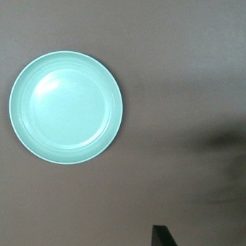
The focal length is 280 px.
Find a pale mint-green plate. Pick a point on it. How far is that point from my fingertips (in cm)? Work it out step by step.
Where the fingertips would meet: pixel (70, 240), depth ~ 16.4 cm
Pale mint-green plate: pixel (65, 106), depth ~ 50.4 cm
Forward = object depth - fingertip depth = 50.4 - 16.4 = 34.0 cm
Right of the fingertips ~ -2.9 cm
Down from the fingertips ~ -11.4 cm
Distance = sqrt(forward**2 + right**2 + down**2) = sqrt(34.0**2 + (-2.9)**2 + (-11.4)**2) = 36.0 cm
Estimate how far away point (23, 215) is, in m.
0.557
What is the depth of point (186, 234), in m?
0.561
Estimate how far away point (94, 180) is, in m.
0.539
